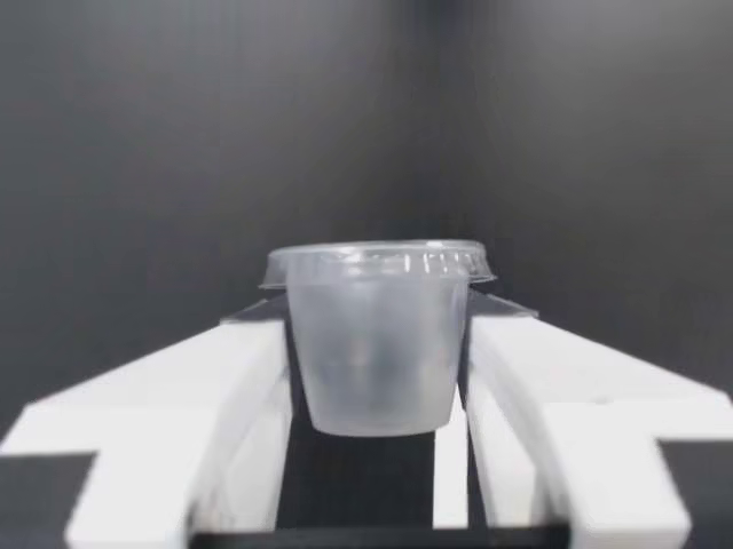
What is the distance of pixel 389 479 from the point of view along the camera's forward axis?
0.639 ft

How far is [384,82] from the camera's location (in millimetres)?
231

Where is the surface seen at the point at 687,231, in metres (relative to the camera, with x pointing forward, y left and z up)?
(0.228, -0.093, 0.012)

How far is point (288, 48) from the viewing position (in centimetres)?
23.2

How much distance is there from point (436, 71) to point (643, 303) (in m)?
0.097

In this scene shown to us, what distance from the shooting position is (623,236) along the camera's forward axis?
9.02 inches

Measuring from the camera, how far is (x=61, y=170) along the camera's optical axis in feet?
0.757

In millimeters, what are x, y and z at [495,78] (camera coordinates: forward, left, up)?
(231, -34, 61)

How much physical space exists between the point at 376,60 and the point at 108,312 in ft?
0.375

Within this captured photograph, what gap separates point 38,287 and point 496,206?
14.4 cm

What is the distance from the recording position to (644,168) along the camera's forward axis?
0.229 meters

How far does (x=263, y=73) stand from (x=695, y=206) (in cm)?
14.2

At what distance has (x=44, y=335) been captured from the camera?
217mm

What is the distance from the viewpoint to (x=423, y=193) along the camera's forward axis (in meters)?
0.228

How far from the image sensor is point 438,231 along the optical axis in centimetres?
22.6

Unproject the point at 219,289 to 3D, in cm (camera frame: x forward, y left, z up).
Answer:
(22.5, 5.2, -0.6)

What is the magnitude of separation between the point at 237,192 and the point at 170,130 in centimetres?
3.0
